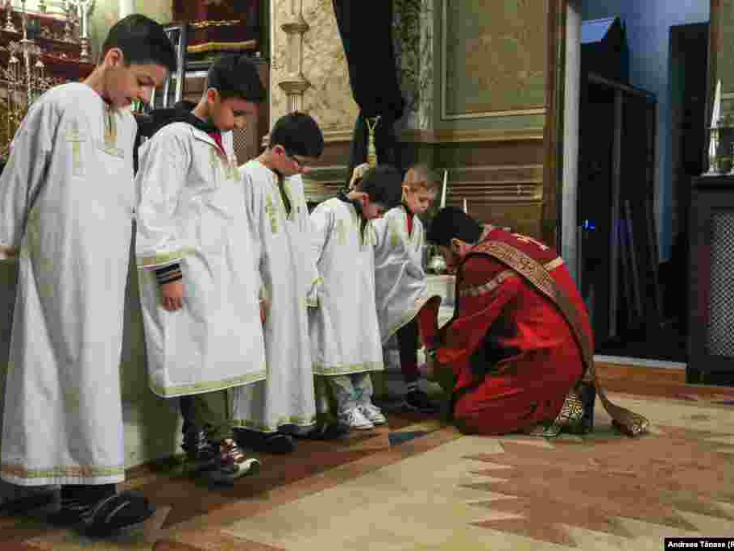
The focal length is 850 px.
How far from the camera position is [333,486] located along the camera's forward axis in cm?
275

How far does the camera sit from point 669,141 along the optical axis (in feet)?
25.5

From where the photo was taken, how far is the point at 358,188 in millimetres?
3549

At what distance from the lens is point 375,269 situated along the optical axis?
153 inches

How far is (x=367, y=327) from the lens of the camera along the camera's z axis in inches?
138

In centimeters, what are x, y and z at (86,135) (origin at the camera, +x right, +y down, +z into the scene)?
(-74, -37, 221)

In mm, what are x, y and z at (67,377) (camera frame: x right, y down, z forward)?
(-779, 264, 2192)

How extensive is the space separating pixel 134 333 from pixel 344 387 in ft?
3.28

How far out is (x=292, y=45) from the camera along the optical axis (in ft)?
19.8

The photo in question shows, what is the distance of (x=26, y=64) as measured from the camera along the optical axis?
3.38 meters

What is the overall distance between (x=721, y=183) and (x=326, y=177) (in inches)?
102

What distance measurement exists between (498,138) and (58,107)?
12.6 feet

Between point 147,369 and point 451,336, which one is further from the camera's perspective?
point 451,336

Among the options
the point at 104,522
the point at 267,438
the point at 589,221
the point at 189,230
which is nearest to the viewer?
the point at 104,522

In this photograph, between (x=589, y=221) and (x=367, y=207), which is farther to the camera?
(x=589, y=221)

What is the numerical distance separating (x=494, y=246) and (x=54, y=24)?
5008 mm

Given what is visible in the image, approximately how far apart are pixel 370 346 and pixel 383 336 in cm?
39

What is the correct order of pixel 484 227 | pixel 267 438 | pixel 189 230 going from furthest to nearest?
pixel 484 227, pixel 267 438, pixel 189 230

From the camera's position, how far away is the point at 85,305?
2.19 m

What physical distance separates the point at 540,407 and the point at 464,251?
2.43 feet

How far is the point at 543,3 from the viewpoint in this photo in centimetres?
548

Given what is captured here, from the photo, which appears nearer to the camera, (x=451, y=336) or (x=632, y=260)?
(x=451, y=336)

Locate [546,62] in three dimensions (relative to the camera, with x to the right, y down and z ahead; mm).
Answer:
(1154, -1367, 5486)
